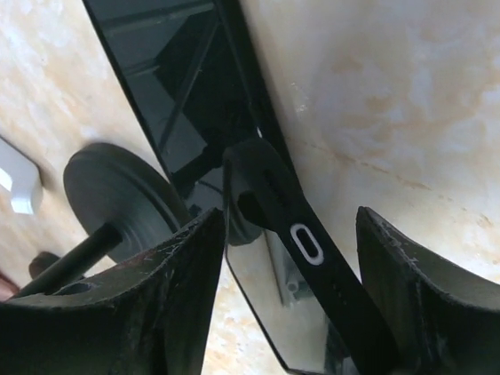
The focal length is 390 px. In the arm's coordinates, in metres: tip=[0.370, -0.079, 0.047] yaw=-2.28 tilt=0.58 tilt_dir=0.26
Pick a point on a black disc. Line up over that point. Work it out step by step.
Black disc: at (121, 195)
Spot straight below the gripper: (324, 177)
Error right in the image ≈ -0.127 m
Error up in the image ≈ -0.044 m
Image right, in the arm's axes = (cos(yaw), sin(yaw)) = (cos(-2.28), sin(-2.28)) = (-0.651, -0.759)
Image up, in the arm's axes = (-sin(yaw), cos(yaw)) = (0.759, -0.651)
Move = error right × image right + error up × image up = -0.127 × (-0.651, -0.759) + (-0.044) × (0.759, -0.651) = (0.049, 0.125) m
New position = tip + move = (0.370, -0.079) + (0.049, 0.125) = (0.419, 0.046) m
Length of the move = √(0.049² + 0.125²) = 0.134 m
Lined up before the move (within 0.02 m)? 0.134 ≥ 0.02, so no
